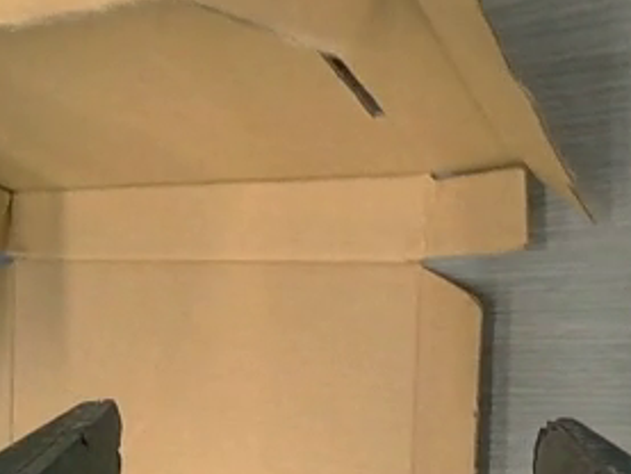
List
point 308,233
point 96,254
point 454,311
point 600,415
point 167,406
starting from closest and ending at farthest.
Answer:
point 600,415 < point 454,311 < point 308,233 < point 167,406 < point 96,254

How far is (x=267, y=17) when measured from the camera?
0.616 feet

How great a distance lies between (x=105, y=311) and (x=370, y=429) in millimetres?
126

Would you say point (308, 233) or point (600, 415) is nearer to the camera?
point (600, 415)

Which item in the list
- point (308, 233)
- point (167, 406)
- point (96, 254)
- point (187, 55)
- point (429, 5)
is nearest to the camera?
point (429, 5)

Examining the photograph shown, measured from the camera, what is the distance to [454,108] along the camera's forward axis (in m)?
0.25

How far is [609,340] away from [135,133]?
6.63 inches

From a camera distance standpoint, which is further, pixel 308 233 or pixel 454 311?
pixel 308 233

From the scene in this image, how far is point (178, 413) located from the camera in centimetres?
34.4

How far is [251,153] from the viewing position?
0.31 meters

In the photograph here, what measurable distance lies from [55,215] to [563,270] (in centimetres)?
21.5

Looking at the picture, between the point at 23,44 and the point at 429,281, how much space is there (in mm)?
143

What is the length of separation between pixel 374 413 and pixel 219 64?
0.13 metres

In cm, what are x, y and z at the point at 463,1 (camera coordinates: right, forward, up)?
(3.1, 19.0, 4.9)

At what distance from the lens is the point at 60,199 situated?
381 mm

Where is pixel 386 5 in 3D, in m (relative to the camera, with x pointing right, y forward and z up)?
(0.016, 0.205, 0.051)

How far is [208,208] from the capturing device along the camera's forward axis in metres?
0.34

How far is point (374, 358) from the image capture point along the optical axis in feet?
1.00

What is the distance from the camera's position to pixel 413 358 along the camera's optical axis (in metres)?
0.30

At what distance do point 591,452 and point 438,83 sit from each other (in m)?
0.14

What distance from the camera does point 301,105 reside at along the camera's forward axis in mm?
266

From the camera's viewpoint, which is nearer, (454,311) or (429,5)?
(429,5)

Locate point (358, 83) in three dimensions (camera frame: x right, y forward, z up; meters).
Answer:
(0.012, 0.248, 0.041)
